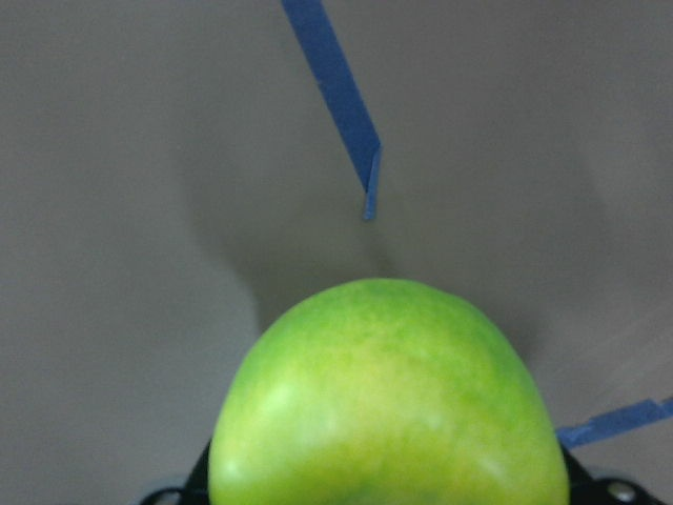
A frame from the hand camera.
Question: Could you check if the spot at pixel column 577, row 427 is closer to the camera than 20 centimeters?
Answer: Yes.

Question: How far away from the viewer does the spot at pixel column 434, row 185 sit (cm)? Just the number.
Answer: 14.4

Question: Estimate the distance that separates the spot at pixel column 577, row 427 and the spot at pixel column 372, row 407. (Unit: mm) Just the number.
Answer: 104

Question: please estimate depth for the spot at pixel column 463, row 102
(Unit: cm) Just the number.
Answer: 13.6

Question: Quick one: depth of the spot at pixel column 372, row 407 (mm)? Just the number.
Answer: 100

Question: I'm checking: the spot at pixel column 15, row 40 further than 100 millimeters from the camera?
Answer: Yes.

